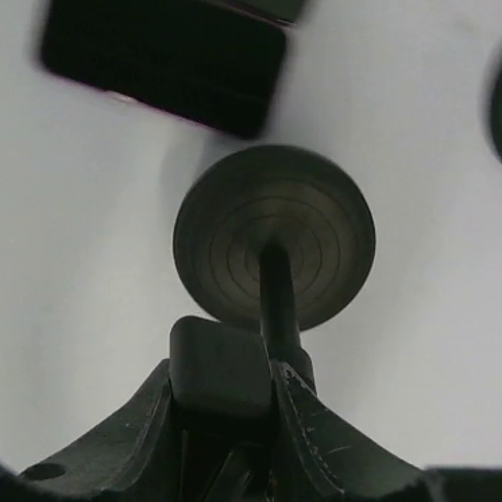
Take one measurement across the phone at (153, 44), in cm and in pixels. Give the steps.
Real span ≈ 14.0 cm
Endpoints: (47, 8), (276, 87)
Apparent span = √((276 - 47)² + (87 - 8)²) = 242 px
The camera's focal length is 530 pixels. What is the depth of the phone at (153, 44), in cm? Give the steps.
Distance = focal length · real span / apparent span = 530 · 14.0 / 242 = 30.7 cm
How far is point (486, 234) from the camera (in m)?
0.383
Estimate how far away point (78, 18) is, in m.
0.301
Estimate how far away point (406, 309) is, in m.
0.390
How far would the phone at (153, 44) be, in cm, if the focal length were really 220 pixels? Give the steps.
Distance = focal length · real span / apparent span = 220 · 14.0 / 242 = 12.7 cm
